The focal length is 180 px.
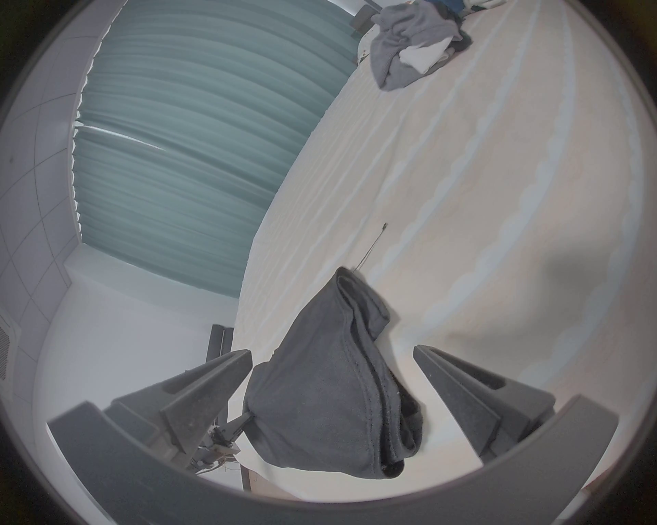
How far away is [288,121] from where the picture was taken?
114.0 cm

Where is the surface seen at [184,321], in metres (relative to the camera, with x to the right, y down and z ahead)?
(-1.851, 0.750, 1.825)

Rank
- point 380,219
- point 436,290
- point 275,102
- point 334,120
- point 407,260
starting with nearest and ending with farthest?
point 436,290, point 407,260, point 380,219, point 334,120, point 275,102

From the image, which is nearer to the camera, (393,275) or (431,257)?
(431,257)

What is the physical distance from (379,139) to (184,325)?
2.78m

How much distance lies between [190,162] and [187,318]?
5.796 ft

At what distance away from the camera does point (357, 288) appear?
0.18m

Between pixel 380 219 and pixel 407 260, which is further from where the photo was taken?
pixel 380 219

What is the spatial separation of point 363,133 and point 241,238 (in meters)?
1.76

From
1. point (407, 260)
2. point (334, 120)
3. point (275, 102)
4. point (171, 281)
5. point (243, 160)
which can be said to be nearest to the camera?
point (407, 260)

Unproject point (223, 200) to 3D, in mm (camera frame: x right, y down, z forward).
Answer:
(-983, -586, 1459)

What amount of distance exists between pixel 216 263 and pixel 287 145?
5.071 feet

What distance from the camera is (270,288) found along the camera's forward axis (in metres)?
0.50

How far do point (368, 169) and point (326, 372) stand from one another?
0.29 meters

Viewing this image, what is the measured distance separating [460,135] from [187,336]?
2.93 m

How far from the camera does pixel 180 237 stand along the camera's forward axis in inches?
62.21

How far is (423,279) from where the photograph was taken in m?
0.14

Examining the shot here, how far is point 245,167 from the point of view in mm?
1311

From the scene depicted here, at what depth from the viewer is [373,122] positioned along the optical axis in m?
0.30

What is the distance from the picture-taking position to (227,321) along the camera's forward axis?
2081mm

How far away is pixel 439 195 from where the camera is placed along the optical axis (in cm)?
14.4

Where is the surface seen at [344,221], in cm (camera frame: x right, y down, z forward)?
(2.5, -6.5, 27.4)

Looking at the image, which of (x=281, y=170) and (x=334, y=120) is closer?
(x=334, y=120)
